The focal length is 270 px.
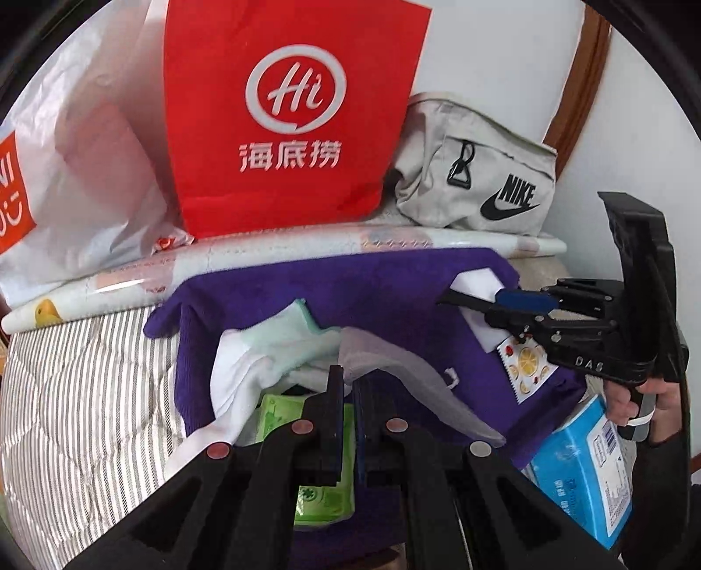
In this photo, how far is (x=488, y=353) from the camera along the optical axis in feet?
0.760

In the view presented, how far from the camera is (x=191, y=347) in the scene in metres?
0.154

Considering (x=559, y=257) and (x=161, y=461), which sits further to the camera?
(x=559, y=257)

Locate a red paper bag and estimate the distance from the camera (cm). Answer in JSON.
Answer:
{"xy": [289, 119], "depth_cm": 18.9}

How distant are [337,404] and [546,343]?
5.99 inches

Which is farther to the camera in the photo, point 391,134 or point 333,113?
point 391,134

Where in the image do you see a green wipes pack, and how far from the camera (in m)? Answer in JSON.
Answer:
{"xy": [326, 502], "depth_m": 0.112}

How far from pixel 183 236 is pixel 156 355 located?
0.439 feet

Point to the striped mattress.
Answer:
(66, 386)

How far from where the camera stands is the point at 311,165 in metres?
0.234

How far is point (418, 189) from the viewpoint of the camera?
309 mm

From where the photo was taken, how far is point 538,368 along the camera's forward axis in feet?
0.683

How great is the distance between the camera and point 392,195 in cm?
35.2

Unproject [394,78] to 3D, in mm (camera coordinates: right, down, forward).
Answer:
(45, -209, 181)

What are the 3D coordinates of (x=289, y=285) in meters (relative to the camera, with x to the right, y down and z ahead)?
(-0.045, -0.015, 0.212)

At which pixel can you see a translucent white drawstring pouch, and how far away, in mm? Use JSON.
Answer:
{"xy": [408, 382], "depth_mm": 159}

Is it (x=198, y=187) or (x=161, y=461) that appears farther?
(x=198, y=187)

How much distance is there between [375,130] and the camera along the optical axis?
22.3 cm

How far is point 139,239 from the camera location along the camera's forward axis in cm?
18.9

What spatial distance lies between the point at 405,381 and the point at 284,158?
0.705 feet

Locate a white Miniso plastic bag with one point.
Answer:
(75, 176)

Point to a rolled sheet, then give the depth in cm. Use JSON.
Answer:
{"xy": [307, 250], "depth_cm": 22.1}

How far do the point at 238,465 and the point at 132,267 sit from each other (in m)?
0.205
